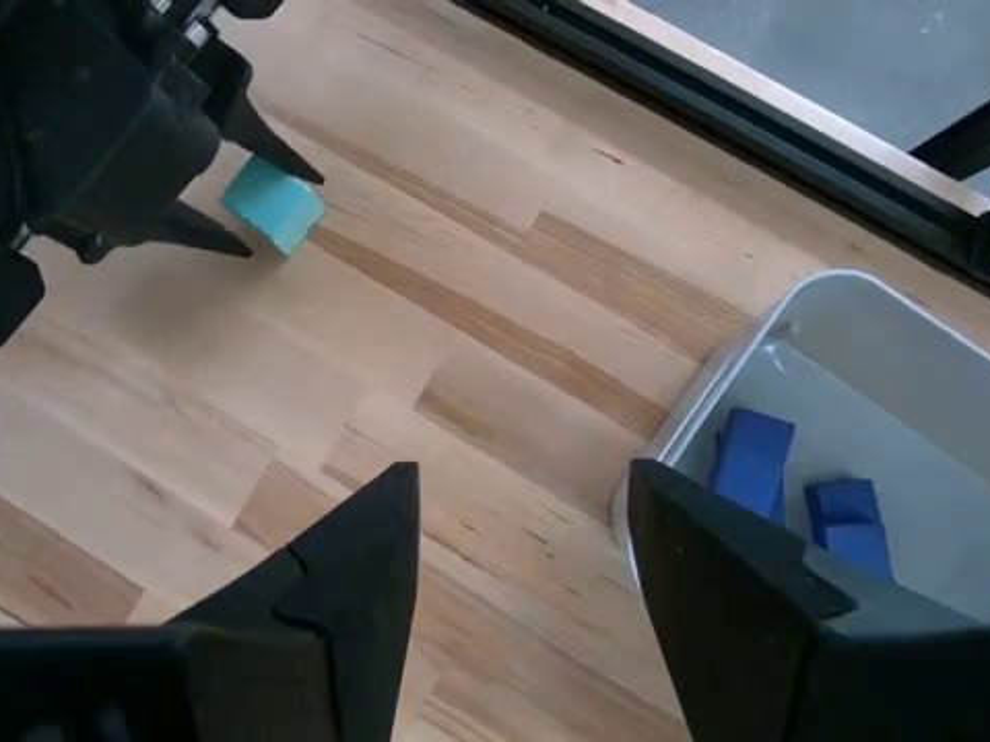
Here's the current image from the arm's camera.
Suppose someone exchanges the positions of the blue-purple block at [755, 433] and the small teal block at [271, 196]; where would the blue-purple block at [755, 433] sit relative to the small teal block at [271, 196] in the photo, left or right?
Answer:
left
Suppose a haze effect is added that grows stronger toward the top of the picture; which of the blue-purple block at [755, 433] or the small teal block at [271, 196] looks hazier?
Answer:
the small teal block
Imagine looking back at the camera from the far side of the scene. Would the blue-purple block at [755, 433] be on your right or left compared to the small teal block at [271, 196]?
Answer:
left
